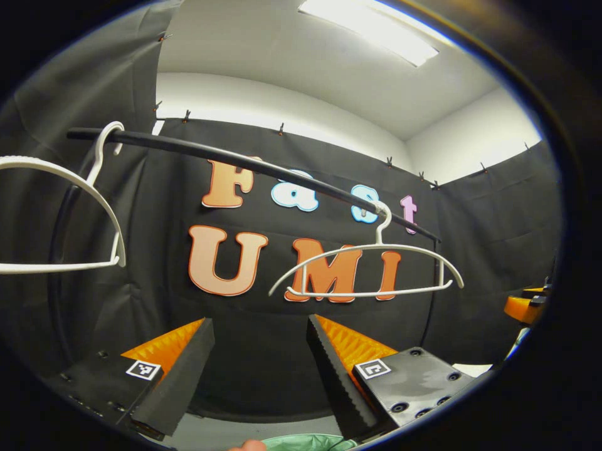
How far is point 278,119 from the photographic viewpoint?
1.366 metres

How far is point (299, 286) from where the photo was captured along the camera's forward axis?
0.745m

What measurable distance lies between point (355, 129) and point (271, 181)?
142.0cm

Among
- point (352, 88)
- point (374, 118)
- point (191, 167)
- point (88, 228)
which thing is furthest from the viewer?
point (374, 118)

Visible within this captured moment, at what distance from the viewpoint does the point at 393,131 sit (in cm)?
206.8

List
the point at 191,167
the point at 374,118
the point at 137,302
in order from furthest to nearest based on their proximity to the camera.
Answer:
the point at 374,118
the point at 191,167
the point at 137,302

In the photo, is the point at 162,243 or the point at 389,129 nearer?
the point at 162,243

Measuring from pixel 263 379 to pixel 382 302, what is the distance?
0.639 metres

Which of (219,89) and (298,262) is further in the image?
(219,89)

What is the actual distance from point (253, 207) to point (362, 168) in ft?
2.141

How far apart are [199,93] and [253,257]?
4.799ft

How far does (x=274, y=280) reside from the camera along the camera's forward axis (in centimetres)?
73.5

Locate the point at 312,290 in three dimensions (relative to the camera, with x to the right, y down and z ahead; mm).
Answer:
(53, 286, 748)

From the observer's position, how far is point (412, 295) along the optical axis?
0.853 meters

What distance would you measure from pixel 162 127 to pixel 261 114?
768 millimetres

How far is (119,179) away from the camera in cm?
52.9

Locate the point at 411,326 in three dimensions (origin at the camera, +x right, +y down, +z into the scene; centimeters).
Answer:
(60.6, 57.1, 79.7)

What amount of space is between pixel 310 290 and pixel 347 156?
807 mm

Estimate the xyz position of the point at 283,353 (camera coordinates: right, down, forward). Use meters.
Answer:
(-0.039, 0.583, 0.653)

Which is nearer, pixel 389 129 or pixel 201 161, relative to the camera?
pixel 201 161

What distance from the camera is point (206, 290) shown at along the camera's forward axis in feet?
2.143

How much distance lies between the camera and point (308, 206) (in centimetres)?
90.9

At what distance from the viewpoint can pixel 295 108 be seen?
1502 mm
